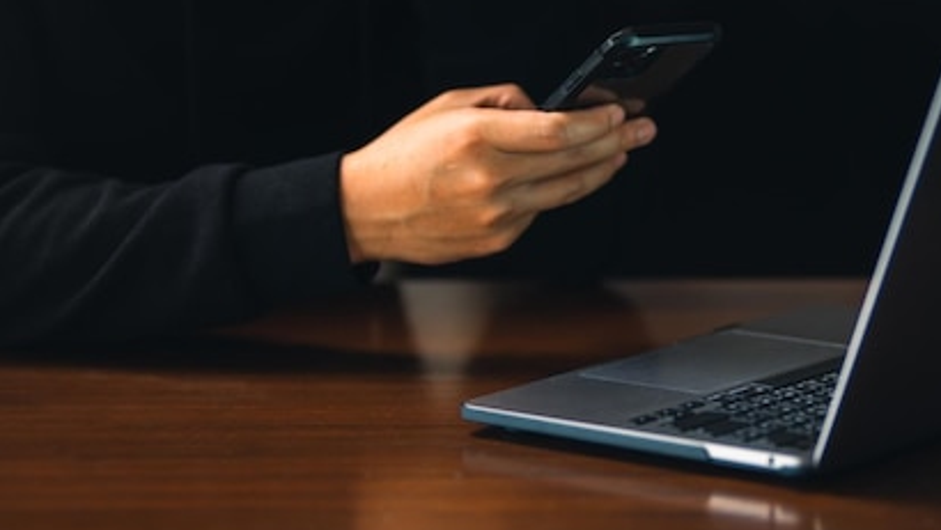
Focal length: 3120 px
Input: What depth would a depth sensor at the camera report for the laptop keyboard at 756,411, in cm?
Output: About 148 centimeters.
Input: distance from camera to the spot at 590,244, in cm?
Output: 203 centimeters.
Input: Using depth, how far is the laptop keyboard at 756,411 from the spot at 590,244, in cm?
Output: approx 57 centimeters
